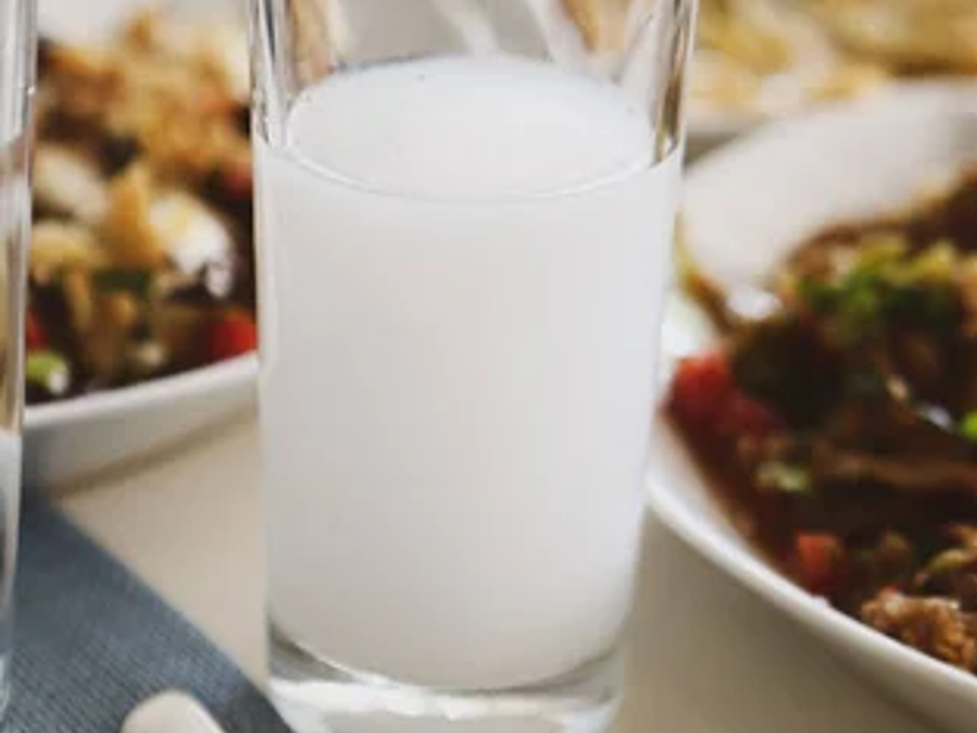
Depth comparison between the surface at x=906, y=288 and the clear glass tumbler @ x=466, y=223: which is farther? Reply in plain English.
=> Of the surface at x=906, y=288 and the clear glass tumbler @ x=466, y=223, the camera is farther from the surface at x=906, y=288.
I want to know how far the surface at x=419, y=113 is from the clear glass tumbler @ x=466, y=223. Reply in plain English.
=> Straight-line distance, the surface at x=419, y=113 to the clear glass tumbler @ x=466, y=223: 25 mm.
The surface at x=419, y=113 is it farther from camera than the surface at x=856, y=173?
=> no
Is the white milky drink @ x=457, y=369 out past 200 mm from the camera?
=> yes
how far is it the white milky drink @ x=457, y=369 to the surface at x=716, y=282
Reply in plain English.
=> The distance from the white milky drink @ x=457, y=369 to the surface at x=716, y=282 is 147 mm.
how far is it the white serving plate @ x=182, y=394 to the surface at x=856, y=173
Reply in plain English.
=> From the white serving plate @ x=182, y=394 to the surface at x=856, y=173 it is 168 mm.
